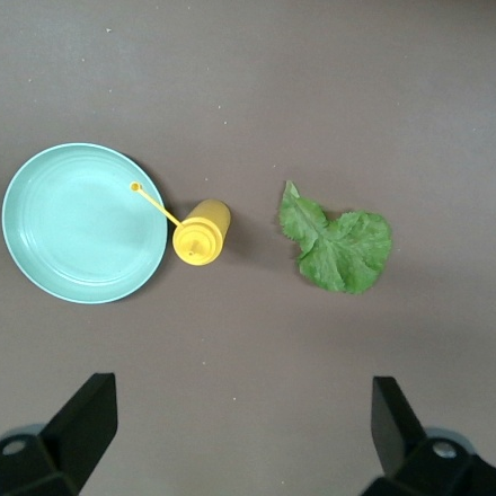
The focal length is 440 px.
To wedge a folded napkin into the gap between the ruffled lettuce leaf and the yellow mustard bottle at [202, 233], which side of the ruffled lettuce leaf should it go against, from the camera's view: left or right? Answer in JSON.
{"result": "left"}
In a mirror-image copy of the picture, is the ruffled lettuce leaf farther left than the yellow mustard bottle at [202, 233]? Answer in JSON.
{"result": "yes"}
